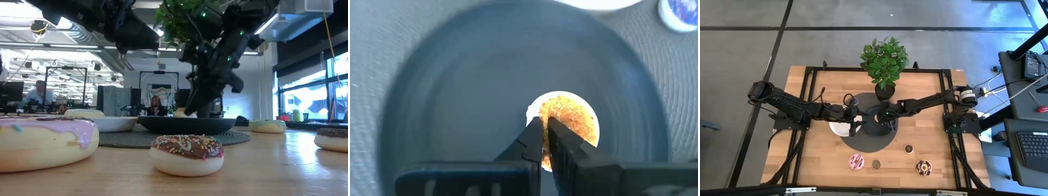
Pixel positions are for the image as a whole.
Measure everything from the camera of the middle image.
The round black plate seen at x=421, y=103 and the spot at x=658, y=83 are 21 cm apart.
The z-distance from the camera to the orange-iced mini donut seen at x=571, y=121 is 11 cm.
From the viewpoint of this photo, the spot at x=538, y=159 is 6 cm away.
From the viewpoint of this photo, the round black plate seen at x=421, y=103 is 12 cm away.
The spot at x=658, y=83 sits 17 cm from the camera.
The Euclidean distance from the spot at x=529, y=152 to the orange-iced mini donut seen at x=571, y=121 measures 5 cm.
From the spot at x=475, y=154 to the spot at x=538, y=159 it is 8 cm.
